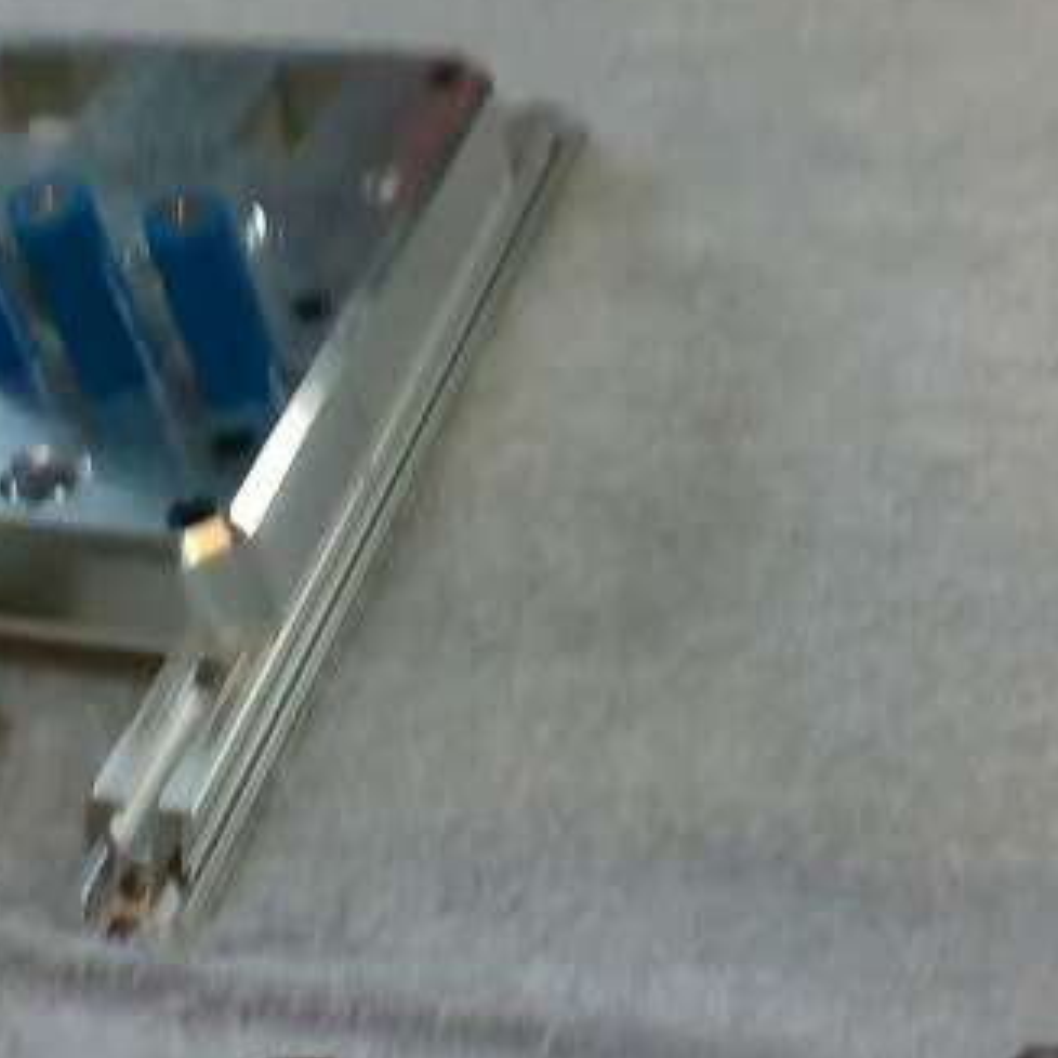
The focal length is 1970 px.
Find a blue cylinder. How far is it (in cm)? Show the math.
Location: (53, 225)
Edge pixels: (36, 179), (124, 392)
Span in the image = √((124 - 36)² + (392 - 179)²) = 230 px
Actual span ≈ 4.9 cm
Depth = focal length · actual span / span in the image = 1970 · 4.9 / 230 = 42.0 cm
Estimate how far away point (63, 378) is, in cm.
44.2
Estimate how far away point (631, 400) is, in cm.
49.3
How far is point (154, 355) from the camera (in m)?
0.441
